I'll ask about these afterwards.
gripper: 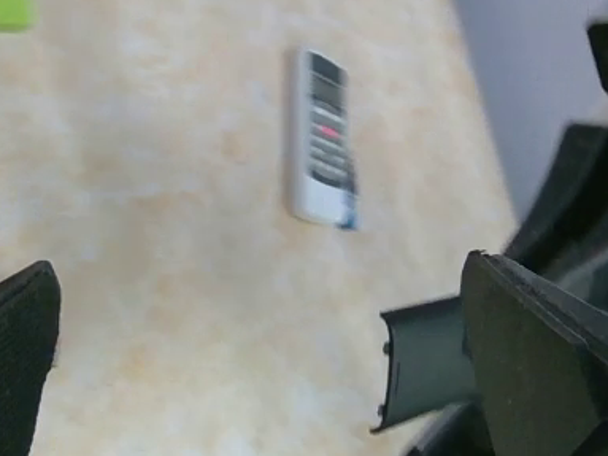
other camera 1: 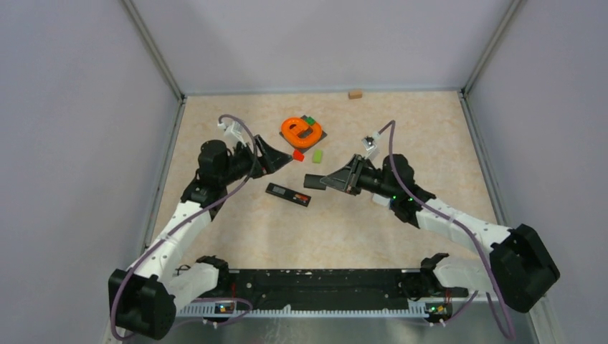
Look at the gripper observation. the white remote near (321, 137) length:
135 millimetres
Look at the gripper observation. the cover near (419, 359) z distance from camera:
212 millimetres
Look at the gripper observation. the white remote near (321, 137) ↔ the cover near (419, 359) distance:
317 millimetres
